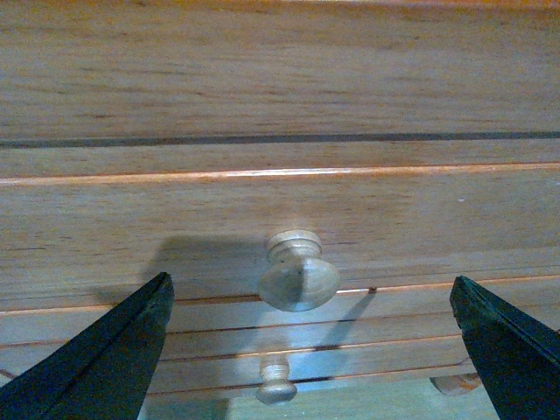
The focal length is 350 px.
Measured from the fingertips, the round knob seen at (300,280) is 0.9 centimeters away.
